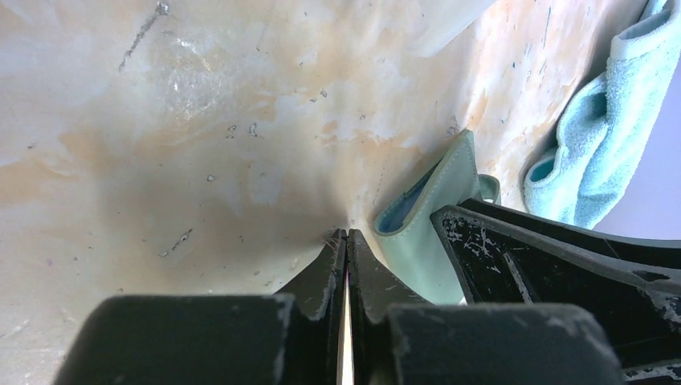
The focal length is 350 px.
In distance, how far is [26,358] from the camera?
88 mm

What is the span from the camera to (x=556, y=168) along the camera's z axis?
26.8 cm

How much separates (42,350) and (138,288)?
0.082 ft

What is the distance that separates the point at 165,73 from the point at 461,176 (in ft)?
0.463

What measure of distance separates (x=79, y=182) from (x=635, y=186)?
2.250ft

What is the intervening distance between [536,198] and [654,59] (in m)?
0.143

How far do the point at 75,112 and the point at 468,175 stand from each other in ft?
0.541

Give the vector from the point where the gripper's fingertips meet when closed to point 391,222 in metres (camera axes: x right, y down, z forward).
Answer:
(0.022, -0.005, 0.020)

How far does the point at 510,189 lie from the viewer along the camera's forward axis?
0.907 ft

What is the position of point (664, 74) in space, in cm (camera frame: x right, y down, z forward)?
(27.7, -10.3, 29.9)

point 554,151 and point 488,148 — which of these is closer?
point 488,148

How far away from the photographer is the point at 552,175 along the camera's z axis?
0.875 ft

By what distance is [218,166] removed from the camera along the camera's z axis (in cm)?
10.3

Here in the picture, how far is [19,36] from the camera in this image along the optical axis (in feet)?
0.216

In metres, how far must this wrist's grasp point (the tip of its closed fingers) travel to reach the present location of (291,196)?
0.035

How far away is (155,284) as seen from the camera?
0.339 feet

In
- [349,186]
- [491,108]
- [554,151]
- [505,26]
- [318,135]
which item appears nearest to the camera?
[318,135]

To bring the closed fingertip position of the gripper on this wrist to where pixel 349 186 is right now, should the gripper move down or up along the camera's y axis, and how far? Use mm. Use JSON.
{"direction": "up", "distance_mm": 22}

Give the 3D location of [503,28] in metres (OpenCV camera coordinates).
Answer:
(0.082, -0.086, 0.179)

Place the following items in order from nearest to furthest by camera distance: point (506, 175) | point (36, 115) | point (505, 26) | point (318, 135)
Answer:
1. point (36, 115)
2. point (318, 135)
3. point (505, 26)
4. point (506, 175)

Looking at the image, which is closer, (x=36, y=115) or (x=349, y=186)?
(x=36, y=115)

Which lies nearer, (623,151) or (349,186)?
(349,186)

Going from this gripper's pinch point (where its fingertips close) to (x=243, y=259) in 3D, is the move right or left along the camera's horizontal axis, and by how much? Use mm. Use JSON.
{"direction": "left", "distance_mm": 36}

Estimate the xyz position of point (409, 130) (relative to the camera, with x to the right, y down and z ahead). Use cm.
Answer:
(2.9, -2.9, 15.9)

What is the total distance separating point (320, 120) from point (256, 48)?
3.4 cm

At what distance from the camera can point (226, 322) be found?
3.3 centimetres

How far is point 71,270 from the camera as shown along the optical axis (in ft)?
0.284
